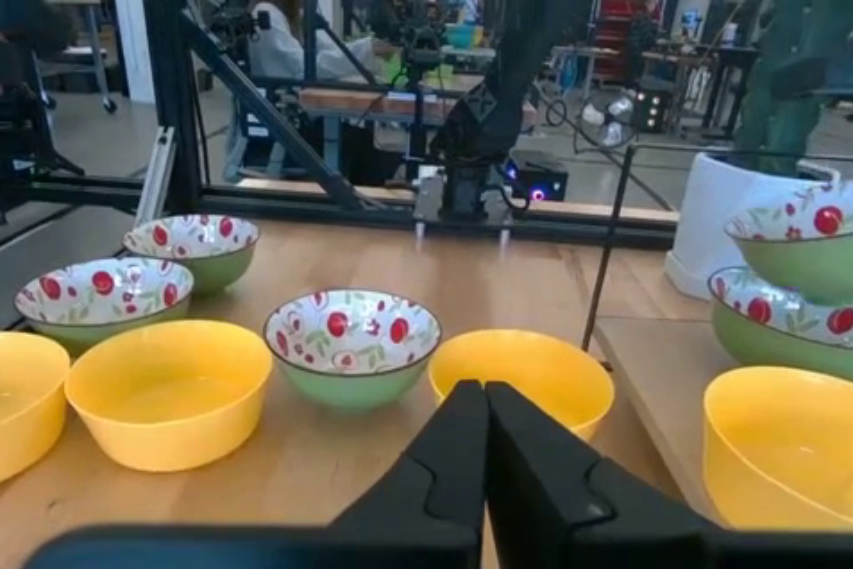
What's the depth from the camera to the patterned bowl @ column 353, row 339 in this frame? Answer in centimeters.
Close to 44.8 cm.
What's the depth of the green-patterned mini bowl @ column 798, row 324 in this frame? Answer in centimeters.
Close to 40.5 cm.
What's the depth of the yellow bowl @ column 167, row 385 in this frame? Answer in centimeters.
Close to 41.4 cm.
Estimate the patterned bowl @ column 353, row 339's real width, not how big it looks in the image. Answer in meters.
Something like 0.115 m.
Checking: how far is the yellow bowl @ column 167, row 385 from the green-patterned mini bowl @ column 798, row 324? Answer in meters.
Around 0.454 m.
